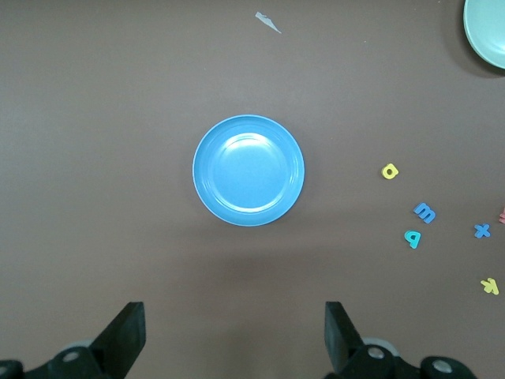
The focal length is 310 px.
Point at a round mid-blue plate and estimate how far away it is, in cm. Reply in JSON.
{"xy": [248, 162], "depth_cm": 55.7}
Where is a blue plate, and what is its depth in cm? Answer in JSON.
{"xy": [483, 15], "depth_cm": 51.4}
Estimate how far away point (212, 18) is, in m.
0.532
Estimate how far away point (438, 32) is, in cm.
52.6
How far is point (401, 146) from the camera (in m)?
0.552
